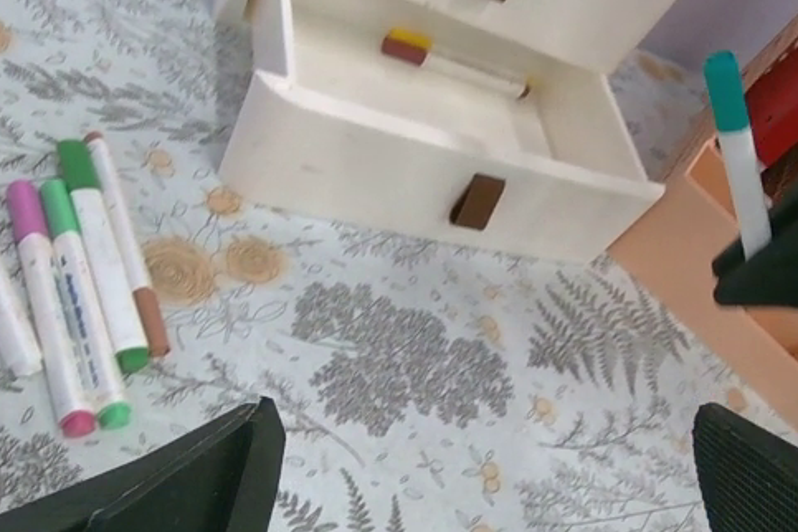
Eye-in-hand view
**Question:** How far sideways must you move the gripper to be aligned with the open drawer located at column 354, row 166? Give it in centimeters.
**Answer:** 7.2 cm to the left

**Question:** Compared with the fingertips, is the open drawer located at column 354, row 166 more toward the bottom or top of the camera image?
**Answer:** top

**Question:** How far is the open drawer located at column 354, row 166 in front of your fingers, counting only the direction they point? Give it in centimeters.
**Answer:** 22.3 cm

